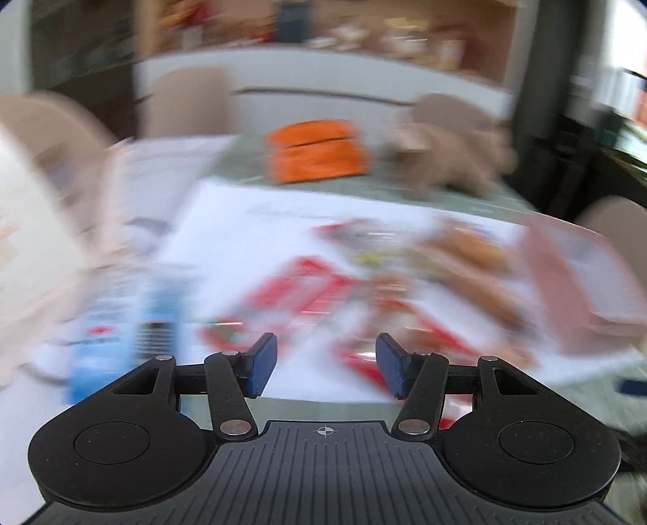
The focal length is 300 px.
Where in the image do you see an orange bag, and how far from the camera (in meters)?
(318, 151), 0.437 meters

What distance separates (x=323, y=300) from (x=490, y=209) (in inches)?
14.99

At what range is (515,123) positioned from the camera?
2.354 m

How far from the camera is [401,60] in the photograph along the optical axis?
1020mm

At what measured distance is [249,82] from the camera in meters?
1.047

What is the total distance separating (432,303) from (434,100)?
87.9 centimetres

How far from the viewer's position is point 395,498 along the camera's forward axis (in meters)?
0.041

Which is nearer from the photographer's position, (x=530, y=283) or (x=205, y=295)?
(x=205, y=295)

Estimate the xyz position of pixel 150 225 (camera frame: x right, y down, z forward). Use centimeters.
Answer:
(-22.2, -5.4, 34.3)

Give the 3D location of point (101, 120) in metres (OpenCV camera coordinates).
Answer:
(-1.097, -0.725, 1.067)

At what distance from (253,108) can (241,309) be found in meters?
1.132

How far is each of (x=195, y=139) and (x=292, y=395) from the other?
56.9 cm

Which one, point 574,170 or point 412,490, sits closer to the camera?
point 412,490

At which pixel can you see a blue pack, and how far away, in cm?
[101,323], 22.5 cm

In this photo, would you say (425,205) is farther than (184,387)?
Yes

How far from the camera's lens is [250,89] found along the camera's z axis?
1070 millimetres

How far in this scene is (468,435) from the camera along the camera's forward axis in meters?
0.054

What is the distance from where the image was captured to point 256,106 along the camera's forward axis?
1.115 meters

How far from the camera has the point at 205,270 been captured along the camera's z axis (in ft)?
0.956
